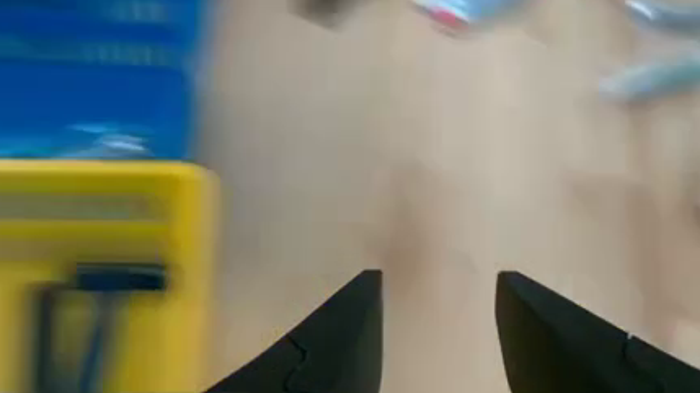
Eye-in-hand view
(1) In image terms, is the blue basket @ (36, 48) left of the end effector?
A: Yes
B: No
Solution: A
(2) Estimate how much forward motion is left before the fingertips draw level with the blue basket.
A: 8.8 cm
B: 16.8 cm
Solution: B
